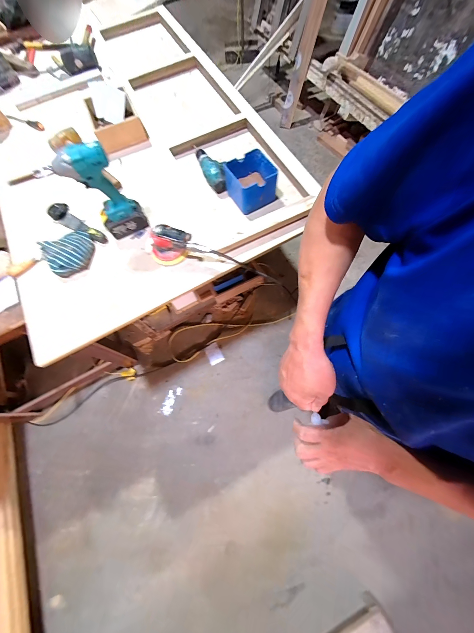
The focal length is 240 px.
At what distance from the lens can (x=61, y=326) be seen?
68.3 cm

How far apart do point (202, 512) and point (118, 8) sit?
234.8 cm

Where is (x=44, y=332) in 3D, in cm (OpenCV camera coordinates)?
(-53.0, 4.3, 67.0)

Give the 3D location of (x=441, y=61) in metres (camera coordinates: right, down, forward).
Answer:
(1.156, -1.440, 1.380)

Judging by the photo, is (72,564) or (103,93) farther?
(72,564)

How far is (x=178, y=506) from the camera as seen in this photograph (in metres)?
1.14

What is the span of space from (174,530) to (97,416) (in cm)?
67.2

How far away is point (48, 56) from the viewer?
1.09m

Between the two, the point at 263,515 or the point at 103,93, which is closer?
the point at 103,93

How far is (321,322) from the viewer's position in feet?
1.12

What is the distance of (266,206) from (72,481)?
1538 millimetres

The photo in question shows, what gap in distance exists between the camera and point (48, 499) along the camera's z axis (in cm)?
117.9

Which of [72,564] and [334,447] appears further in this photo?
[72,564]

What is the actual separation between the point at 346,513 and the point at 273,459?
371mm

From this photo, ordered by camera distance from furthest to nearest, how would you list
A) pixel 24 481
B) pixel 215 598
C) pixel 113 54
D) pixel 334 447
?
pixel 24 481, pixel 113 54, pixel 215 598, pixel 334 447

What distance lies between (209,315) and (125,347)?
50.0 centimetres

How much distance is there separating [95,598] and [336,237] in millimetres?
1604

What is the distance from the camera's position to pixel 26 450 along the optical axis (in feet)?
4.17

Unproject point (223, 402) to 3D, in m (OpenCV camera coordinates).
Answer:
(-0.071, 0.466, 1.317)

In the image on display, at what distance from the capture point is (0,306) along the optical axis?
0.71 metres

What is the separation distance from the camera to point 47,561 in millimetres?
1077

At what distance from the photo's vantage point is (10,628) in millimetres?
938

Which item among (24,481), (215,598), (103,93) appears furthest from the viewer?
(24,481)
